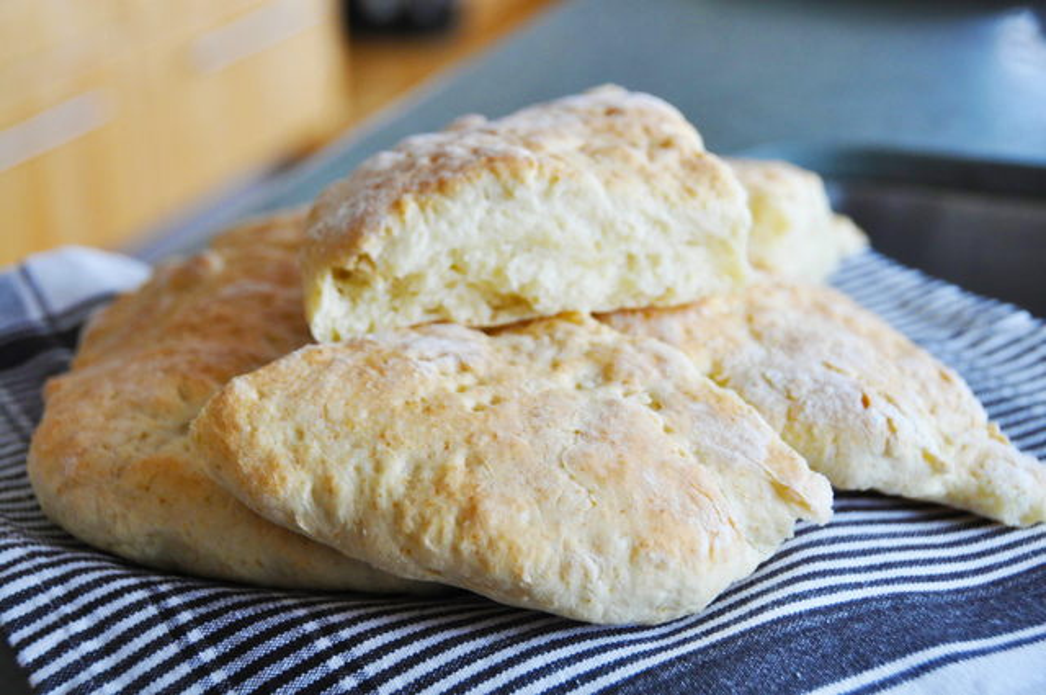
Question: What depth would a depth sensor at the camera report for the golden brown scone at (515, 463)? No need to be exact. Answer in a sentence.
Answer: The golden brown scone at (515, 463) has a depth from the camera of 29 cm.

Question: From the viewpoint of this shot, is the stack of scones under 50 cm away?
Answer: Yes.

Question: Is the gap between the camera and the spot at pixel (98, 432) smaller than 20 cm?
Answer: No.

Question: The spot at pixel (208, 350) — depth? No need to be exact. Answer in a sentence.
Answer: From the viewpoint of this photo, the spot at pixel (208, 350) is 34 cm away.

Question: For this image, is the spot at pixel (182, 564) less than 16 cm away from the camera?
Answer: No.

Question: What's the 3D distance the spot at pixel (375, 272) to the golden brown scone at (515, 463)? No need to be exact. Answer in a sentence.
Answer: The actual distance between the spot at pixel (375, 272) and the golden brown scone at (515, 463) is close to 6 cm.

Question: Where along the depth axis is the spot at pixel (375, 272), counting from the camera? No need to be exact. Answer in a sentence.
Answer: In this image, the depth of the spot at pixel (375, 272) is roughly 33 cm.

